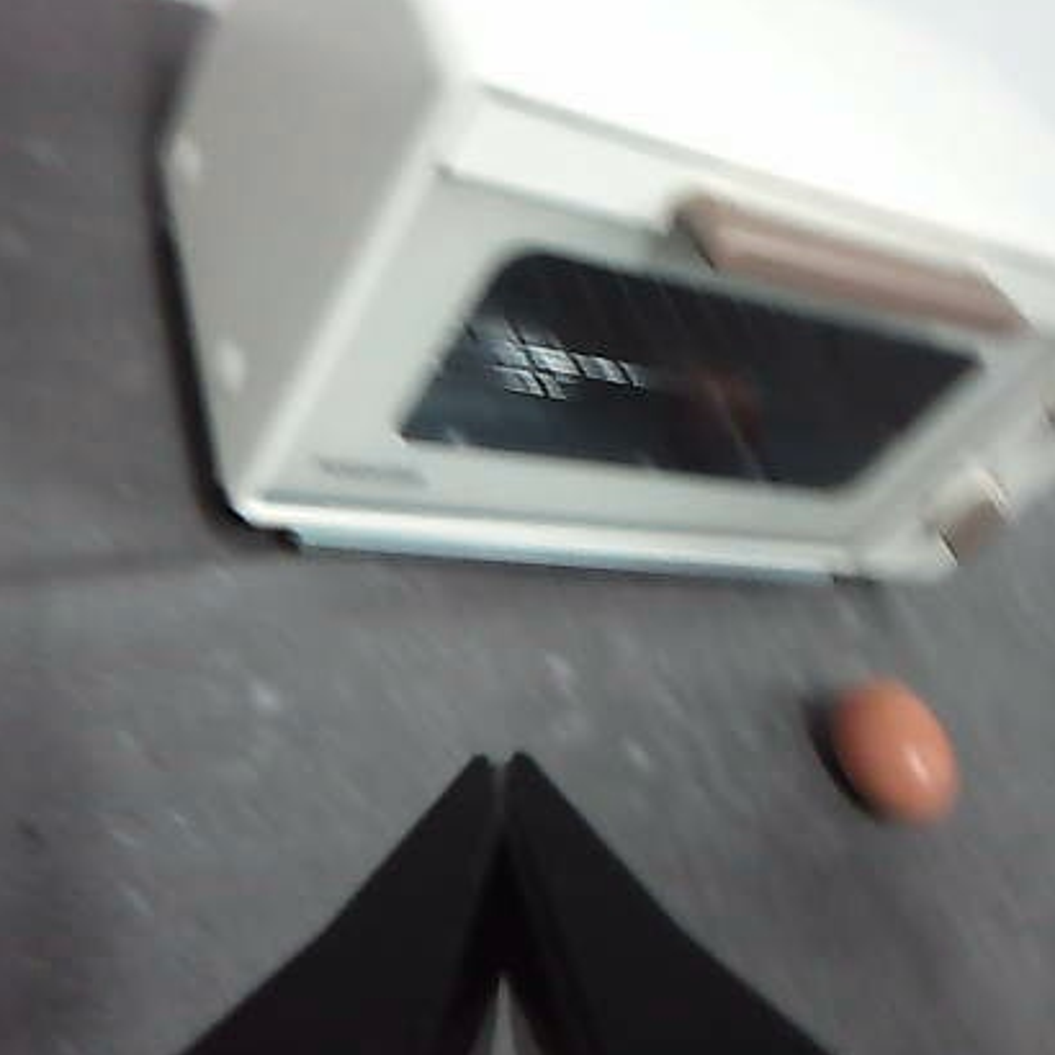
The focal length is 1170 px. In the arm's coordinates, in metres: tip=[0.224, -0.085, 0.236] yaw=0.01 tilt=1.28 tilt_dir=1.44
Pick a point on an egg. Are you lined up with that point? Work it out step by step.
Egg: at (891, 750)
Going straight down, the gripper lands: below the image
Gap right in the image ≈ 0.258 m
Gap up in the image ≈ 0.231 m
Image right, in the arm's axes = (cos(yaw), sin(yaw)) = (cos(0.01), sin(0.01)) = (1.000, 0.010)
Image up, in the arm's axes = (-sin(yaw), cos(yaw)) = (-0.010, 1.000)
Move = gap right × image right + gap up × image up = 0.258 × (1.000, 0.010) + 0.231 × (-0.010, 1.000) = (0.256, 0.234) m
Target = tip + move = (0.224, -0.085) + (0.256, 0.234) = (0.480, 0.149) m
Length of the move = √(0.256² + 0.234²) = 0.347 m
Lined up (within 0.02 m)? 0.347 ≥ 0.02, so no
